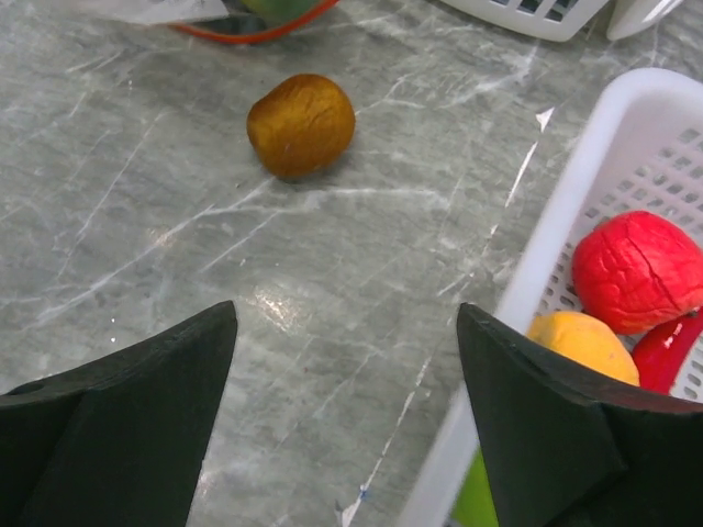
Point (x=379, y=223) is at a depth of 0.278 metres.
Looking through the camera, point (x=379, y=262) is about 0.270 metres away.
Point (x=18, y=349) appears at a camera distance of 0.225 metres.
